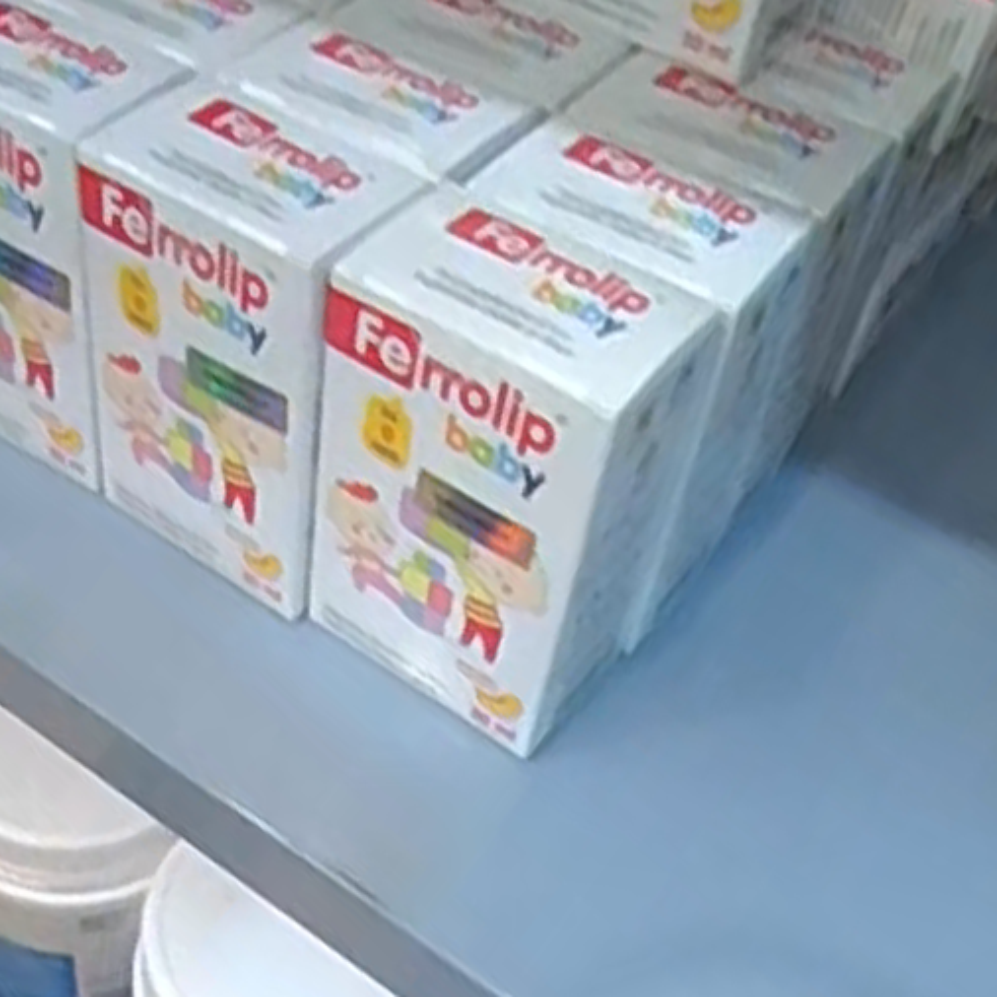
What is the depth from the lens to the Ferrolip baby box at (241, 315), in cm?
29.2
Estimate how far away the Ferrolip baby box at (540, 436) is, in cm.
27.0
